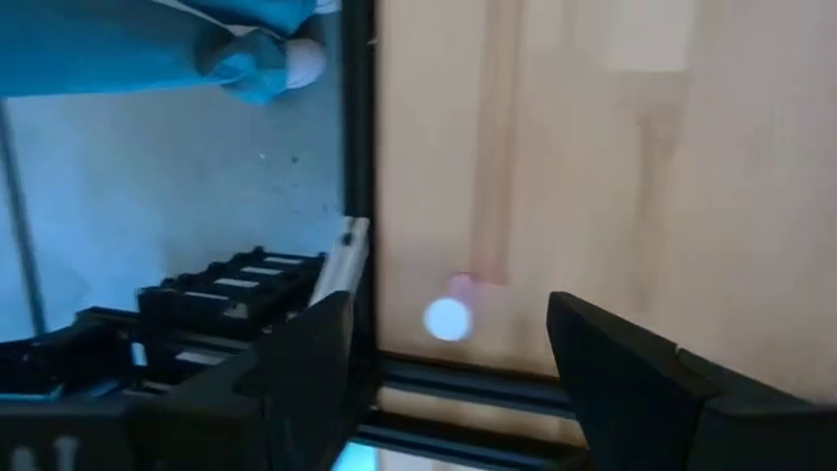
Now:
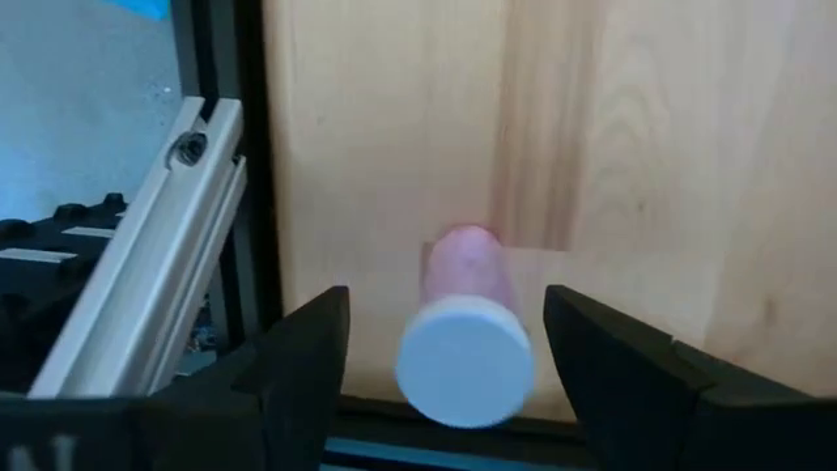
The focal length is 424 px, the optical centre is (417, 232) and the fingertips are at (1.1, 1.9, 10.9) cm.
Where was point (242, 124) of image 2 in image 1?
[366, 229]
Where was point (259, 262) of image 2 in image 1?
[367, 285]
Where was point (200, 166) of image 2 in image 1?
[352, 247]
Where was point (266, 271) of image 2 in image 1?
[372, 291]
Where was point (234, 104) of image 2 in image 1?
[365, 220]
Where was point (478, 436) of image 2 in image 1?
[472, 372]
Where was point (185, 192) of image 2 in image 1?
[347, 257]
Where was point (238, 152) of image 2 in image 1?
[364, 240]
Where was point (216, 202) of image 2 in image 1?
[358, 261]
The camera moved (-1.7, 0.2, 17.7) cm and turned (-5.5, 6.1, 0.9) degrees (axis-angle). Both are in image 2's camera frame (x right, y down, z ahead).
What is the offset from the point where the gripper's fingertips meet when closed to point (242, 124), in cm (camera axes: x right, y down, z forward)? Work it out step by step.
Same point in image 1: (366, 229)
Lens distortion: small
Corrected for the turn = (366, 229) rotated by (5.5, -6.1, -0.9) degrees = (319, 189)
Shift in x = 319 - 242 = 77 px
Pixels from centre = 319 - 417 = -98 px
Depth = (focal length * move right - pixels from centre * move ahead) / shift = (424 * (-1.7) - (-98) * 17.7) / 77 = (-720.8 - (-1734.6)) / 77 = 1013.8 / 77 = 13.2 cm
Right of the camera = (x - centre x) * depth / focal length = (242 - 417) * 13.2 / 424 = -5.4 cm
Down from the camera = (y - centre y) * depth / focal length = (124 - 232) * 13.2 / 424 = -3.4 cm
Offset = (right, down, depth) - fingertips = (-5.4, -3.4, 13.2) - (1.1, 1.9, 10.9) = (-6.5, -5.3, 2.3) cm
If I closed now, would that point be between the fingertips? no
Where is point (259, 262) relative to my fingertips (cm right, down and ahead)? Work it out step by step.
Same point in image 1: (367, 285)
Lens distortion: small
Corrected for the turn = (367, 285) rotated by (5.5, -6.1, -0.9) degrees = (322, 246)
Shift in x = 322 - 259 = 63 px
Pixels from centre = 322 - 417 = -95 px
Depth = (focal length * move right - pixels from centre * move ahead) / shift = (424 * (-1.7) - (-95) * 17.7) / 63 = (-720.8 - (-1681.5)) / 63 = 960.7 / 63 = 15.2 cm
Right of the camera = (x - centre x) * depth / focal length = (259 - 417) * 15.2 / 424 = -5.7 cm
Down from the camera = (y - centre y) * depth / focal length = (262 - 232) * 15.2 / 424 = 1.1 cm
Offset = (right, down, depth) - fingertips = (-5.7, 1.1, 15.2) - (1.1, 1.9, 10.9) = (-6.8, -0.8, 4.3) cm
If I closed now, would that point be between the fingertips? no
